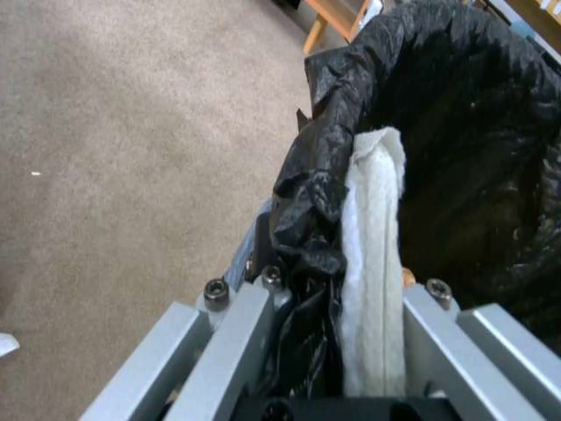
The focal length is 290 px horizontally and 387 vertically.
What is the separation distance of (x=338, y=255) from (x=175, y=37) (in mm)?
928

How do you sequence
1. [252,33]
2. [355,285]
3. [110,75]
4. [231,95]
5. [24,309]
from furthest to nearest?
[252,33] > [231,95] > [110,75] > [24,309] > [355,285]

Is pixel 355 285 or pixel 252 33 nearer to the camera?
pixel 355 285

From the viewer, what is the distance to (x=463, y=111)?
0.17m

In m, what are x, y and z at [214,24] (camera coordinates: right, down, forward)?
(-0.233, -0.494, 1.013)

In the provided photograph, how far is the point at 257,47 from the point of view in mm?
1087

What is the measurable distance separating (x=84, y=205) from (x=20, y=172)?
0.334 ft

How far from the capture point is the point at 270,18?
1.27 metres

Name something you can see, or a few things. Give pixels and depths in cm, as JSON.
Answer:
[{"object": "bin", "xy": [461, 175], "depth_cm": 19.6}]

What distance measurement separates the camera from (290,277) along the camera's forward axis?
0.324ft

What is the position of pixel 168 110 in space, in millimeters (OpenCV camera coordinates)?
(-275, -184, 703)

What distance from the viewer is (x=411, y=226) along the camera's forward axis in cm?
22.0

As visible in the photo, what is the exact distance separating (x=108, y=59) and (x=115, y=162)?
0.25m

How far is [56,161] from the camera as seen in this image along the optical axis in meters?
0.51

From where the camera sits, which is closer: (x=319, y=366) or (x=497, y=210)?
(x=319, y=366)

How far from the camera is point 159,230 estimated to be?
21.38 inches

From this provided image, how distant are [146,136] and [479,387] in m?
0.68

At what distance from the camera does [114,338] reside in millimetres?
427
